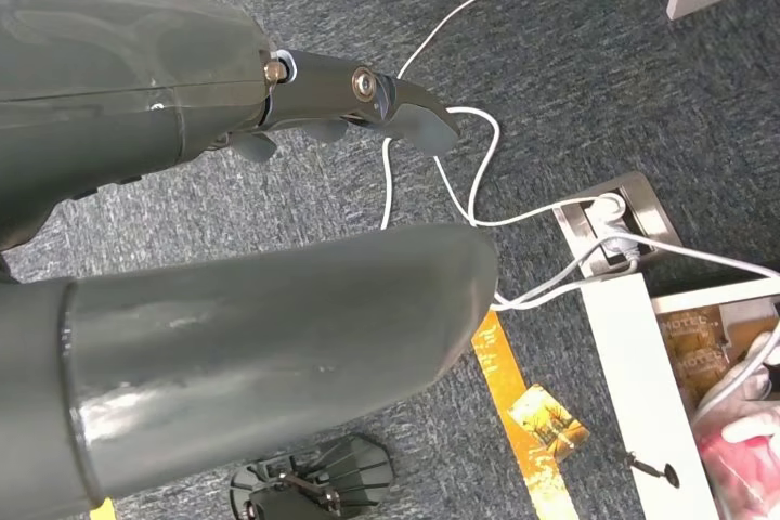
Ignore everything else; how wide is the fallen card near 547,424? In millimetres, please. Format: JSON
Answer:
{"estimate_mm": 52}
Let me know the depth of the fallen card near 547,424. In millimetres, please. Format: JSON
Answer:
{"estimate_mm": 568}
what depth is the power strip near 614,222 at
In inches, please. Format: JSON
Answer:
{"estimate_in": 22.4}
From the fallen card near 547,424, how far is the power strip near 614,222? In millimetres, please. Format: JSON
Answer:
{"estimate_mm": 261}
